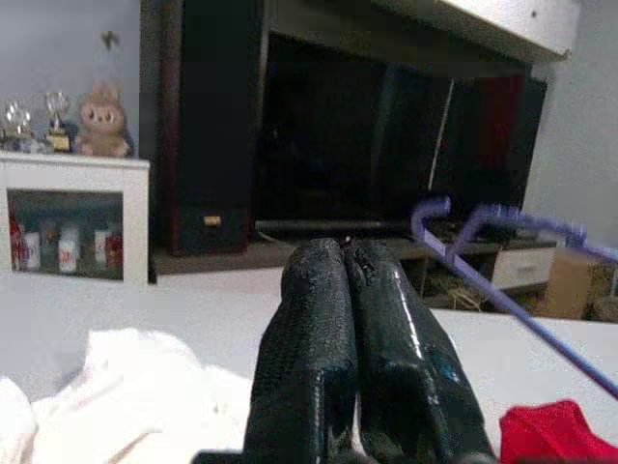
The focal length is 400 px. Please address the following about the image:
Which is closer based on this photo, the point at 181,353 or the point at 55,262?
the point at 181,353

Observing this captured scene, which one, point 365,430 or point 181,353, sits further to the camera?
point 181,353

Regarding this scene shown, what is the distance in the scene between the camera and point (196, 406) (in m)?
0.321

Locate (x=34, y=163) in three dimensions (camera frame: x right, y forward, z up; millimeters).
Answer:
(-662, 938, 162)

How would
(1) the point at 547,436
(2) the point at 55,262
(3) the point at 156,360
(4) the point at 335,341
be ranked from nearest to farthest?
(4) the point at 335,341, (1) the point at 547,436, (3) the point at 156,360, (2) the point at 55,262

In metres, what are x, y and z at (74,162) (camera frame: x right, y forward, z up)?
(-0.589, 0.978, 0.171)

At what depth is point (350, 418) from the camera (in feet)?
0.201

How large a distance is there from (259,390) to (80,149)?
1.395m

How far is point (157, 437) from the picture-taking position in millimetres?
283

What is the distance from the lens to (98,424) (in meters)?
0.285

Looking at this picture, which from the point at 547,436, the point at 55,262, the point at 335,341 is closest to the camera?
the point at 335,341

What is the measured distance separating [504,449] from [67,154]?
4.384ft

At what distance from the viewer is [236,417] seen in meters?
0.322

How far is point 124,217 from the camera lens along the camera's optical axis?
42.11 inches

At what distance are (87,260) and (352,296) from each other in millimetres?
1235

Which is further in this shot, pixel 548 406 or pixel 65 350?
pixel 65 350

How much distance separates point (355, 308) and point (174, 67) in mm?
1236

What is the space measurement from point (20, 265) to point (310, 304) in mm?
1215

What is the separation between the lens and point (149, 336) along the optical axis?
0.412 meters

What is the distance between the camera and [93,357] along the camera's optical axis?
1.153 feet

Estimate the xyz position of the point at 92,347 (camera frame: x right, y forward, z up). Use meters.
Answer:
(-0.203, 0.363, -0.107)

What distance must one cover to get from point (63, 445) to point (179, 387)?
0.087 meters

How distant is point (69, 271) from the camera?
107.4cm
